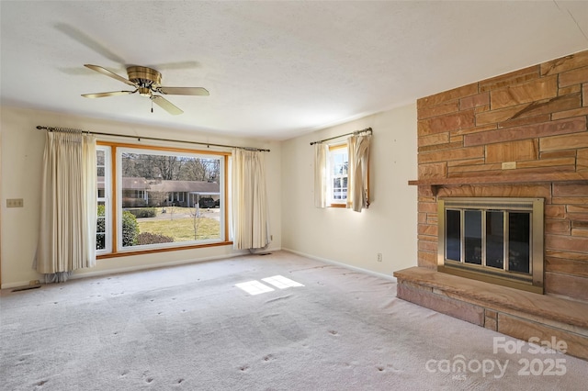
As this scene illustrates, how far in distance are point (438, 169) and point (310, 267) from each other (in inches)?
101

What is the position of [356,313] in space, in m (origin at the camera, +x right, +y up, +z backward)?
(0.64, -1.22, -2.99)

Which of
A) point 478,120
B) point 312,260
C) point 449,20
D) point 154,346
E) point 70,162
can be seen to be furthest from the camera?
point 312,260

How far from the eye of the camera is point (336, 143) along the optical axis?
5.05 m

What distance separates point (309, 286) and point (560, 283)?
8.47ft

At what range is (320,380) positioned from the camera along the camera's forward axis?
1.93 metres

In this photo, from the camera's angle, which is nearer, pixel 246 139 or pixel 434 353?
pixel 434 353

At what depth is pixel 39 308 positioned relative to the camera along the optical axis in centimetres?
317

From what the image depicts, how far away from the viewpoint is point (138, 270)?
4773 millimetres

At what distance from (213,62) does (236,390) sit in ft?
8.53

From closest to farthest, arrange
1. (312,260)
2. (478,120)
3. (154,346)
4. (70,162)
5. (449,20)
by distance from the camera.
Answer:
(449,20) → (154,346) → (478,120) → (70,162) → (312,260)

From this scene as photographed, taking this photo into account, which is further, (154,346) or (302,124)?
(302,124)

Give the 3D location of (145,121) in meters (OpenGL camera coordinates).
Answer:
(-2.40, 1.20, -4.66)

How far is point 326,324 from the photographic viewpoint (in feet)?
9.04

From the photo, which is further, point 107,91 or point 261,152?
point 261,152

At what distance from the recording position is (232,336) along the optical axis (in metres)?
2.54

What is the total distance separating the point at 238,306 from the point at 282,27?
2772 millimetres

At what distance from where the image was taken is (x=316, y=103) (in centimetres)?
379

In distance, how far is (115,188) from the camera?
4.71 meters

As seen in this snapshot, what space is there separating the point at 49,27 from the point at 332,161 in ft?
13.4

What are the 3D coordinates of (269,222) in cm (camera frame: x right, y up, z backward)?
(-53, -59, -626)

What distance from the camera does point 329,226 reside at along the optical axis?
5.21m

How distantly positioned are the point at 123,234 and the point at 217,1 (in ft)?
14.1
